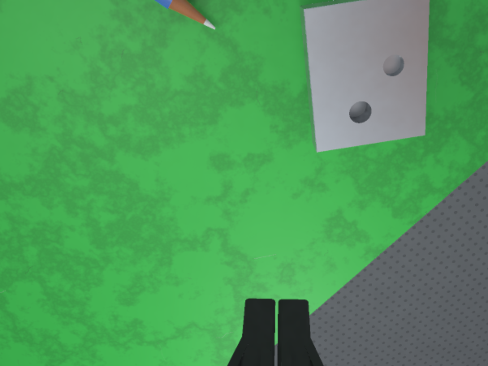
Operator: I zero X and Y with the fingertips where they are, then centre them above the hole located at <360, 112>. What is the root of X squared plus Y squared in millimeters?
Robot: 98 mm
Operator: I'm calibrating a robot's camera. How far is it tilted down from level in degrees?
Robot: 63 deg
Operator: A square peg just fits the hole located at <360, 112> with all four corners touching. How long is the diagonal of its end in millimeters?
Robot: 19 mm
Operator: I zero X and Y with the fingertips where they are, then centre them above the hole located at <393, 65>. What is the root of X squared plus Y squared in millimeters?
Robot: 121 mm
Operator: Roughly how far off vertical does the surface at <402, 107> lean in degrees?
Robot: 90 deg
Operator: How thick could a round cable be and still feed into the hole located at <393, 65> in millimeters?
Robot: 17 mm
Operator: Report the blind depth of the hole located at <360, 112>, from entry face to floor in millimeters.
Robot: 16 mm
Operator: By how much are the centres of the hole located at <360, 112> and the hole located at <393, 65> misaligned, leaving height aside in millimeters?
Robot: 45 mm
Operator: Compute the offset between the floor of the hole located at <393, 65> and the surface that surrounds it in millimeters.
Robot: 8 mm
